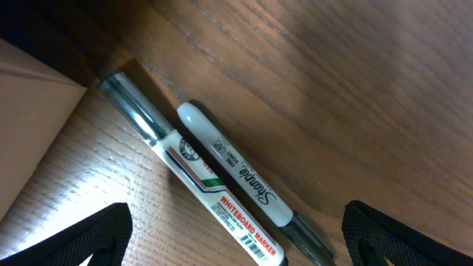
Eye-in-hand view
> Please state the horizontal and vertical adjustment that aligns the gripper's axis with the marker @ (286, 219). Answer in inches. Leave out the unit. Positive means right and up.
(1.1, -1.1)
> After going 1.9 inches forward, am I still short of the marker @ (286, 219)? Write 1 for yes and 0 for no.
0
